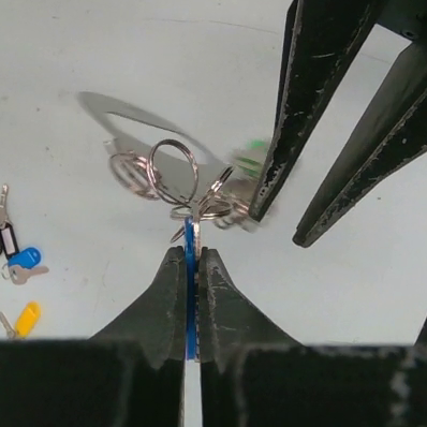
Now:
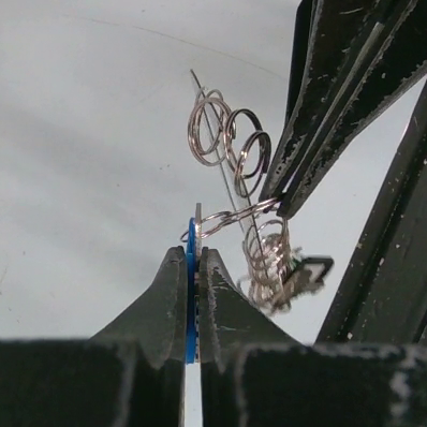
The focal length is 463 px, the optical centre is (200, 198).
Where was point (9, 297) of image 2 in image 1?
[112, 289]
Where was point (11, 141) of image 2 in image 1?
[105, 144]
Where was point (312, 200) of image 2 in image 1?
[409, 186]
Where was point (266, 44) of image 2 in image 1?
hidden
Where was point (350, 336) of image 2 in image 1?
out of view
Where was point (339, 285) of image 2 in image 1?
out of view
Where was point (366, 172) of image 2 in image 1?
out of view
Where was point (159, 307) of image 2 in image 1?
on the gripper
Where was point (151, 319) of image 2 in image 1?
on the gripper
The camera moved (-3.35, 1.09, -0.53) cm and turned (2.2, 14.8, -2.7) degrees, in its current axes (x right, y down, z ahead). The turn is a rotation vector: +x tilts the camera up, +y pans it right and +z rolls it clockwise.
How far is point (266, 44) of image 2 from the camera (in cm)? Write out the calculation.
In image 1: hidden, so can't triangulate
Depth by eye: about 45.0 cm
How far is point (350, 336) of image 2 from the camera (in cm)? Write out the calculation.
In image 1: out of view, so can't triangulate
Depth by eye: about 43.9 cm
